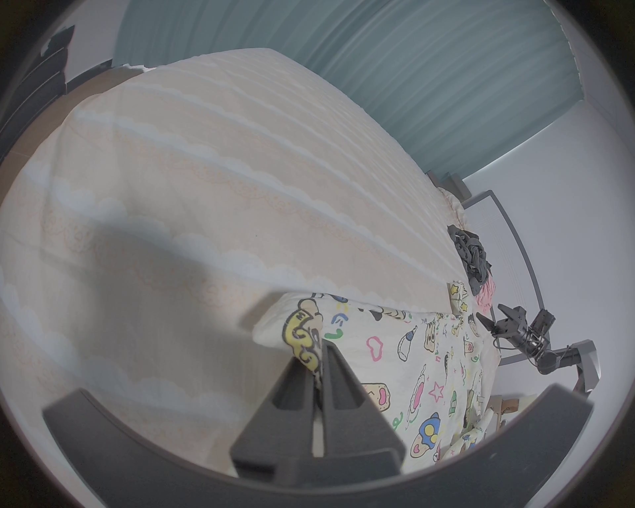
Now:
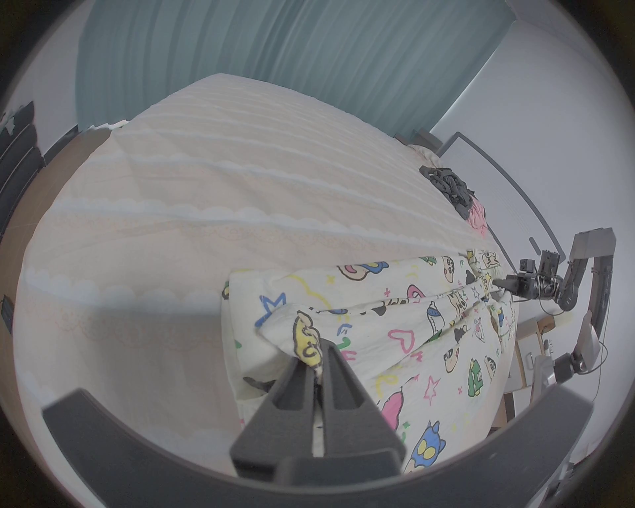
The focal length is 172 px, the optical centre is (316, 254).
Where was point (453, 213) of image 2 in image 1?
[467, 291]
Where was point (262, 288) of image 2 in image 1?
moved
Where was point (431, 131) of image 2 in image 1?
[464, 179]
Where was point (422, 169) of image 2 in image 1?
[451, 227]
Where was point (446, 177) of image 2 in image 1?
[472, 246]
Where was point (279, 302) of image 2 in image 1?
moved
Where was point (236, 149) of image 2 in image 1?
[225, 197]
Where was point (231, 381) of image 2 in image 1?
moved
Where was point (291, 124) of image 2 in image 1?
[332, 147]
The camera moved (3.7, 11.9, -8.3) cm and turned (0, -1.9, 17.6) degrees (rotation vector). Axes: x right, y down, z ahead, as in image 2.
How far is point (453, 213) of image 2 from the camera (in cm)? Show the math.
In image 1: (467, 291)
Lens distortion: too large to triangulate
Depth by eye ~ 55.2 cm
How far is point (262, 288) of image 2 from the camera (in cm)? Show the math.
In image 1: it moved, so can't triangulate
Depth by eye ~ 10.0 cm
